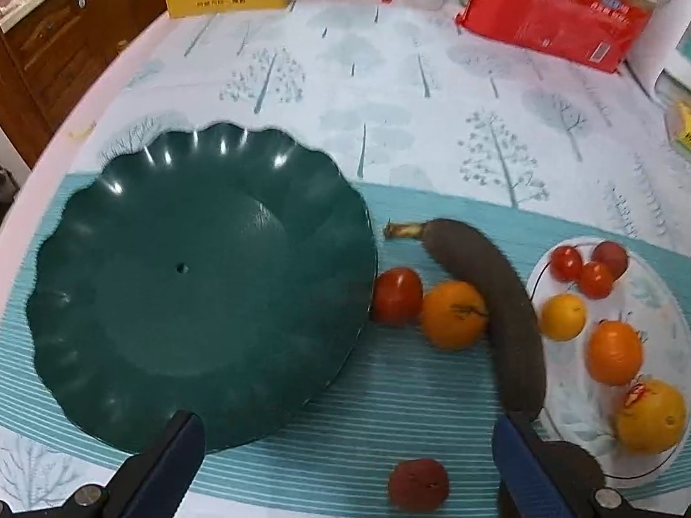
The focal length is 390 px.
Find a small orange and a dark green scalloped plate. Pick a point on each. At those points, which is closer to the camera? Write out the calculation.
Small orange: pixel (456, 315), depth ≈ 20.5 cm
Dark green scalloped plate: pixel (208, 278), depth ≈ 23.4 cm
Compare the depths: 20.5 < 23.4
Closer to the camera: small orange
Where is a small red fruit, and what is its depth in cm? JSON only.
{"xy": [564, 261], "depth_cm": 24.2}
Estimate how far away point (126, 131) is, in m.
0.298
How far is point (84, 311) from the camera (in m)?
0.216
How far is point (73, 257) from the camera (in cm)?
22.5
